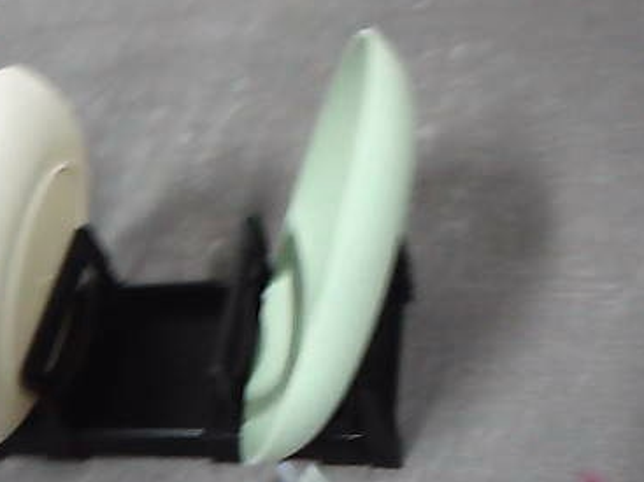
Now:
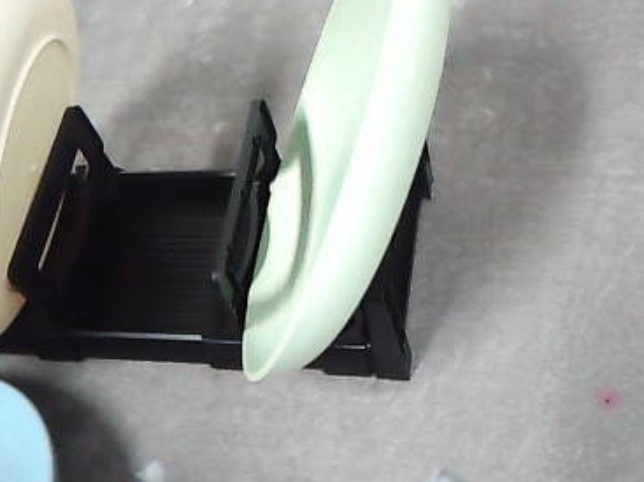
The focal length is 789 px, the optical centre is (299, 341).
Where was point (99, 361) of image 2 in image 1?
[103, 459]
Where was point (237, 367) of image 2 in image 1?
[236, 458]
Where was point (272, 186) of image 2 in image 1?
[265, 294]
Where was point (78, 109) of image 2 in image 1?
[86, 229]
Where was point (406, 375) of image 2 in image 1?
[398, 463]
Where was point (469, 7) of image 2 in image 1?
[438, 137]
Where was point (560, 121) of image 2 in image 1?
[528, 231]
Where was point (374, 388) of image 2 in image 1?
[369, 476]
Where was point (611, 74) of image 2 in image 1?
[571, 189]
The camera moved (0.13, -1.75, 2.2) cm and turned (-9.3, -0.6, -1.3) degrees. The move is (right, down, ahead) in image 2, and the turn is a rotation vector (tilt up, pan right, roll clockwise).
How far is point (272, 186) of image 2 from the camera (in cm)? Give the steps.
In image 1: (265, 294)
Lens distortion: small
With the camera's turn undone = (265, 294) rotated by (9.3, 0.6, 1.3) degrees = (275, 162)
Disparity in y = 162 - 186 = -24 px
Pixels from centre = 162 - 341 = -179 px
Depth = (focal length * move down - pixels from centre * move ahead) / disparity = (789 * (-1.75) - (-179) * 2.2) / (-24) = (-1380.75 - (-393.8)) / (-24) = -986.95 / (-24) = 41.1 cm
